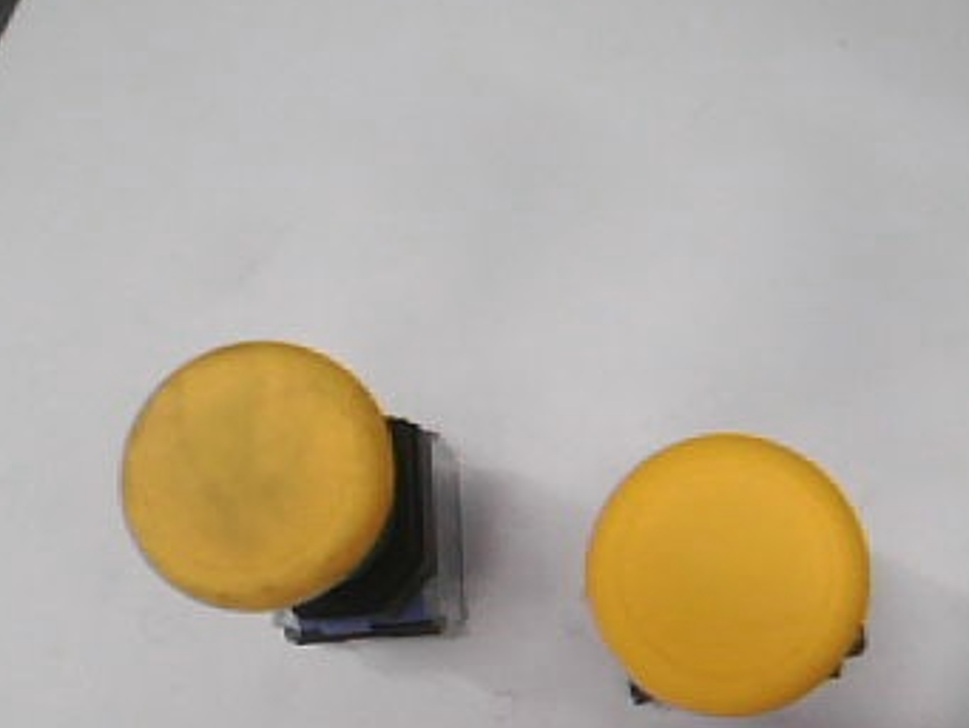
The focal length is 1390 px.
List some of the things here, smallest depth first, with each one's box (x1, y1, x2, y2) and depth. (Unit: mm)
orange round cap: [585, 435, 870, 717]; 186 mm
orange round cap: [122, 341, 395, 611]; 191 mm

